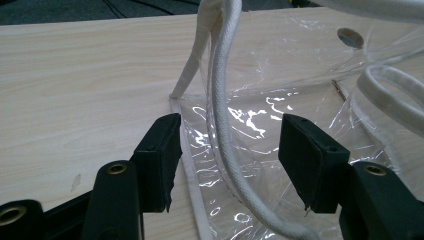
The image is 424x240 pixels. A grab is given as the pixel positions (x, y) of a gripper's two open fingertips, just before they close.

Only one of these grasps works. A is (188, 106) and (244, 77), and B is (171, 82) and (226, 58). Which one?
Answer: B

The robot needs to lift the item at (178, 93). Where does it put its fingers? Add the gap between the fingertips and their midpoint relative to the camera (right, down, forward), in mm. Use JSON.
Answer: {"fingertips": [[172, 39], [216, 87]], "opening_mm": 63, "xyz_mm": [-16, -50, 187]}

